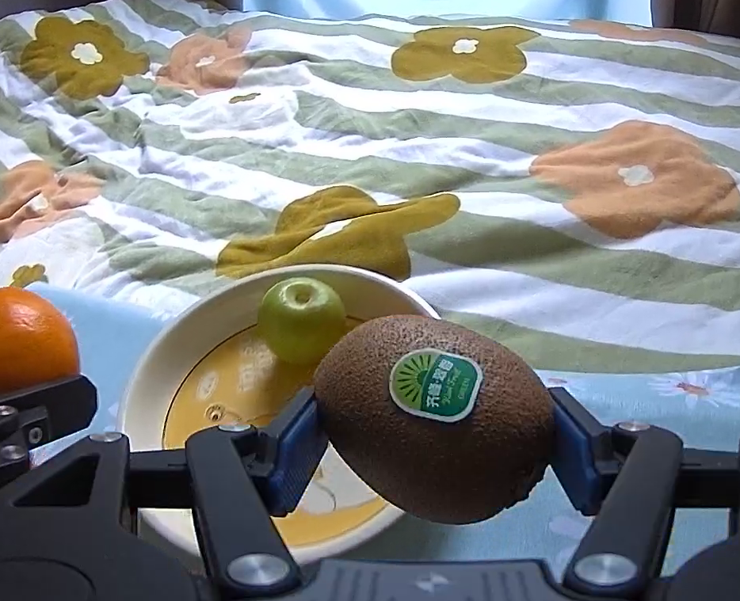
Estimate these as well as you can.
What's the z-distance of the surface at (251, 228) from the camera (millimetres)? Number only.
803
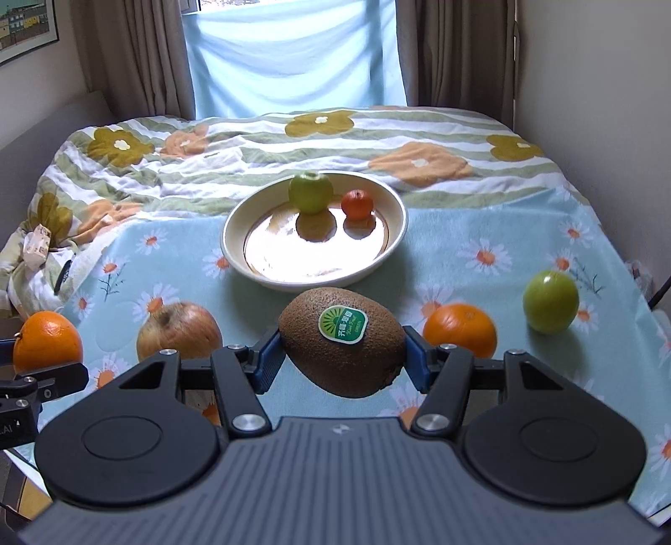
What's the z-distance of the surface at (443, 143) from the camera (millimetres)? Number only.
946
